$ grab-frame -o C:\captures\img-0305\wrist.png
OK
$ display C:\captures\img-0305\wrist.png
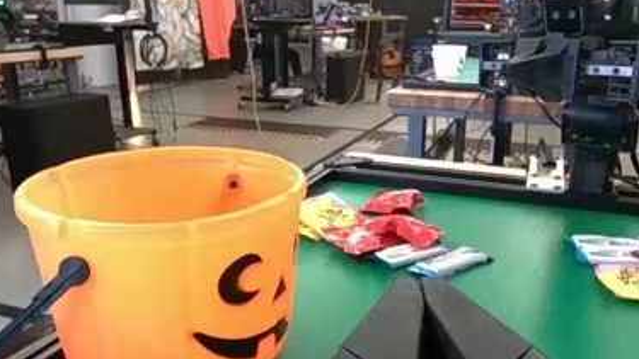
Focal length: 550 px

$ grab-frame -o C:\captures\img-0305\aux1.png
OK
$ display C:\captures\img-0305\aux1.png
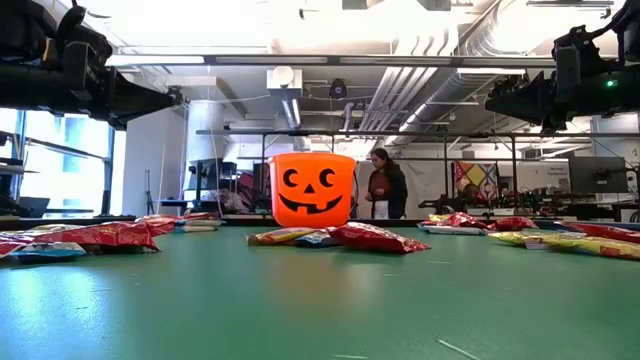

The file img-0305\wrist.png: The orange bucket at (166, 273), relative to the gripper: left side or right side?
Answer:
Left
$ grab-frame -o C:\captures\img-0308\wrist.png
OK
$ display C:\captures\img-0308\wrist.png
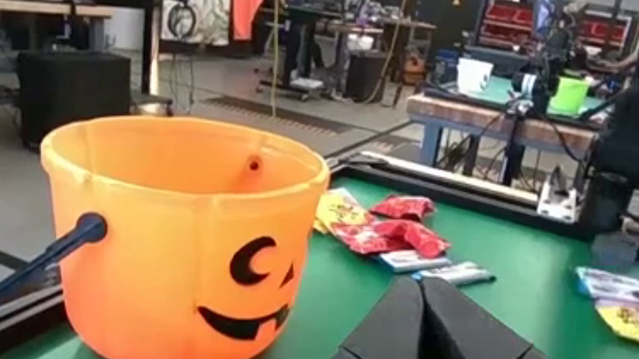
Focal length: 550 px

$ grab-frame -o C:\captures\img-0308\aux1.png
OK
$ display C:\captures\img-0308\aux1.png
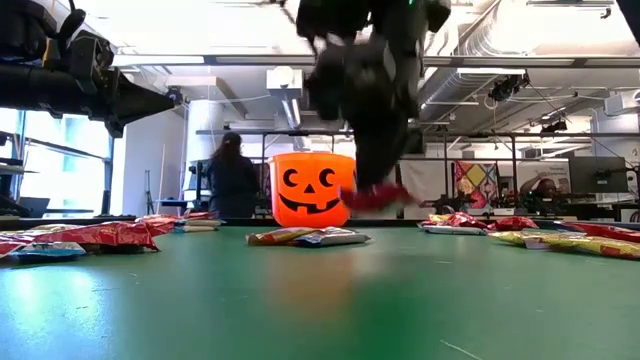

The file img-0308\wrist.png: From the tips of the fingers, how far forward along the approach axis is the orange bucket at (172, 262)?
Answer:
16.9 cm
